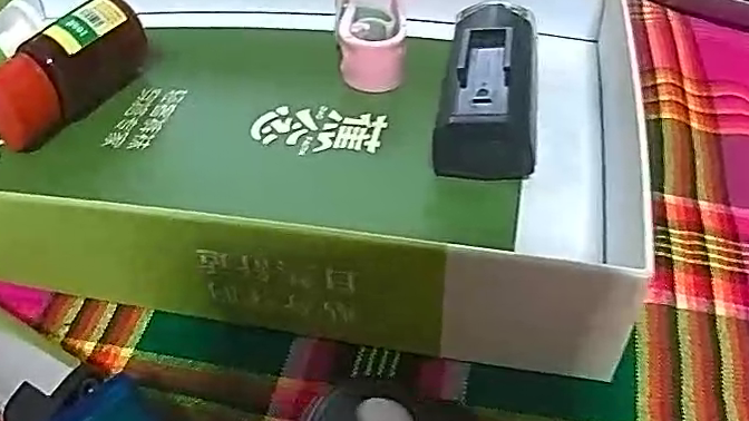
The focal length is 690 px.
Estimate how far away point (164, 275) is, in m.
0.142
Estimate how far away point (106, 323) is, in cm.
15.4
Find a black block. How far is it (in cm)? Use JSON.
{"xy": [486, 91], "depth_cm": 17.3}
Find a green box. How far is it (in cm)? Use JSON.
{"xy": [230, 273], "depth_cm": 13.7}
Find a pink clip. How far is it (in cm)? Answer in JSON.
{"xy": [371, 45], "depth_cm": 19.4}
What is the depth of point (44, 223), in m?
0.136
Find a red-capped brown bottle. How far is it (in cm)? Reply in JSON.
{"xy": [62, 72], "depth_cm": 18.3}
